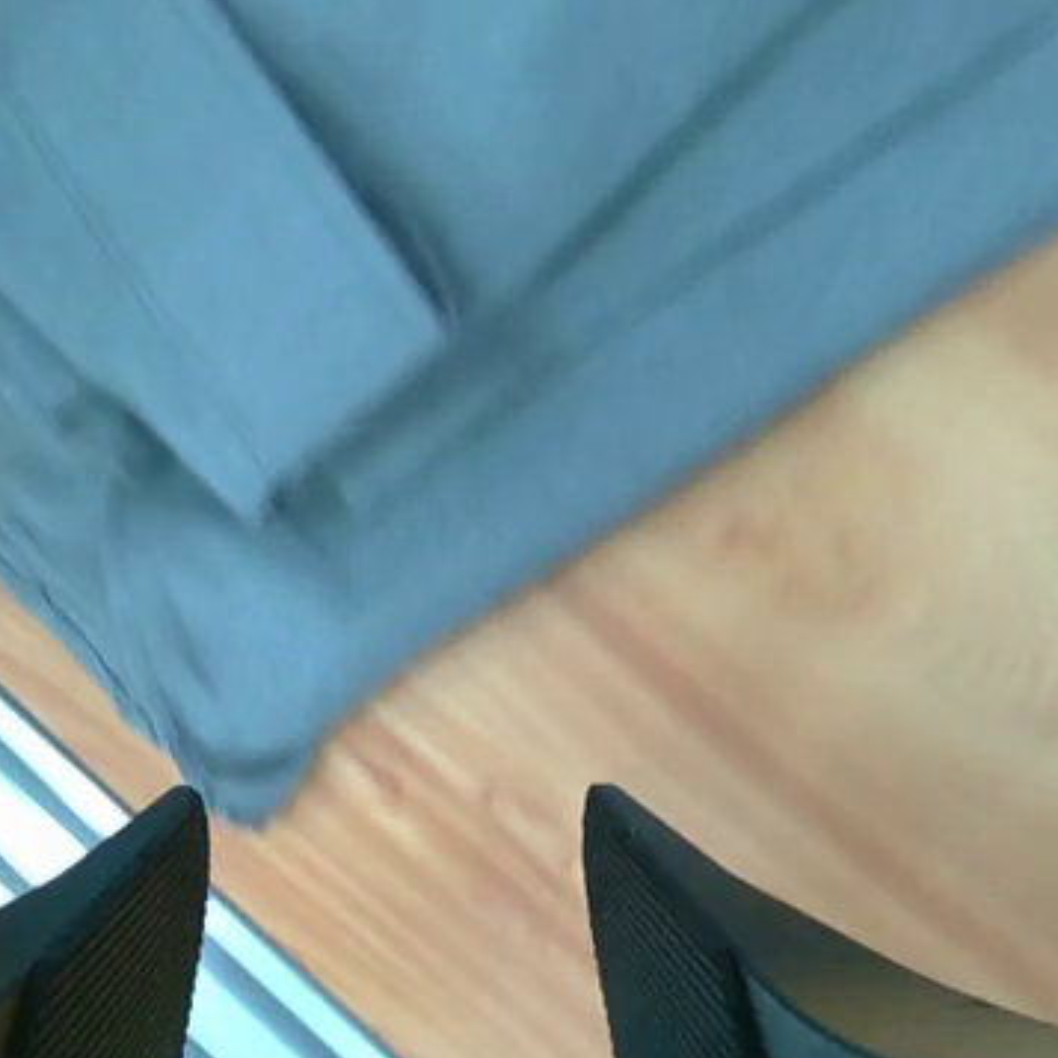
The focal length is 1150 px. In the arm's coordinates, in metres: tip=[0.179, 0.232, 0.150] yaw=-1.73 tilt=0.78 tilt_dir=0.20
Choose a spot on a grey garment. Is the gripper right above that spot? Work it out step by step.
Grey garment: at (638, 247)
Spot straight below the gripper: (581, 669)
Offset right in the image ≈ 0.014 m
Offset up in the image ≈ 0.090 m
Image right, in the arm's axes = (cos(yaw), sin(yaw)) = (cos(-1.73), sin(-1.73)) = (-0.159, -0.987)
Image up, in the arm's axes = (-sin(yaw), cos(yaw)) = (0.987, -0.159)
Move = offset right × image right + offset up × image up = 0.014 × (-0.159, -0.987) + 0.090 × (0.987, -0.159) = (0.087, -0.028) m
Target = tip + move = (0.179, 0.232) + (0.087, -0.028) = (0.266, 0.204) m
Length of the move = √(0.087² + (-0.028)²) = 0.091 m
Lined up (within 0.02 m)? 0.091 ≥ 0.02, so no
